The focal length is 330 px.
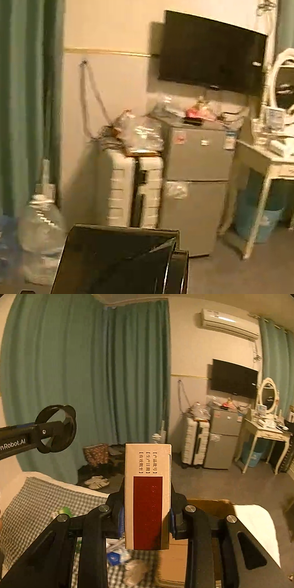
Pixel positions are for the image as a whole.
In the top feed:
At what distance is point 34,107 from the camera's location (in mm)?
1839

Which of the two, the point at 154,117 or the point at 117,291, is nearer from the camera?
the point at 117,291

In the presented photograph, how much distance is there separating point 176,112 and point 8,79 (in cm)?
96.0

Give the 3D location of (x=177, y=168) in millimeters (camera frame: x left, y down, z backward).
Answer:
(-157, 107, -1697)

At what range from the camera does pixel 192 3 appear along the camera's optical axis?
6.244 feet

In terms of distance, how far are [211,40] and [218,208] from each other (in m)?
0.997

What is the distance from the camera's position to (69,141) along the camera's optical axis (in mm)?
1912

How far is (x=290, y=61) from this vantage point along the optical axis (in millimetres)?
2072

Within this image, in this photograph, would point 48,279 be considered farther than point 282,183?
No

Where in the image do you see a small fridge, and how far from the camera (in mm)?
(196, 182), 1753 mm

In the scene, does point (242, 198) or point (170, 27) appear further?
point (242, 198)

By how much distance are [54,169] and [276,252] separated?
159.1 cm

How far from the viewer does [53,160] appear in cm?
192.1

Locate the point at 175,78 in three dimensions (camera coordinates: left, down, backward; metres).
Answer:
(-0.176, -0.410, -1.924)

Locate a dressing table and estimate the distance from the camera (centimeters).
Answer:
(290, 166), 183.1 centimeters

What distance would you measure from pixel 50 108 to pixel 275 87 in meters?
1.454

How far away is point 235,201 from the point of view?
220.7cm

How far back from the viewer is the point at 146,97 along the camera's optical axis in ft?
6.457

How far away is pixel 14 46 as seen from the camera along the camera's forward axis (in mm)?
1701
